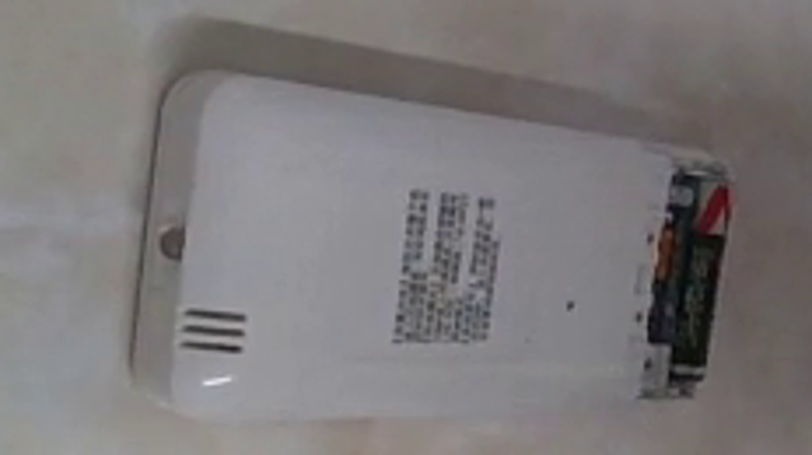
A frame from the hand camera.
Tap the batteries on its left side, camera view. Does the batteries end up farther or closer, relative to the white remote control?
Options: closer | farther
farther

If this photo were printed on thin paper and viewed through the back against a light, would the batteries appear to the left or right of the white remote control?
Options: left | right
left

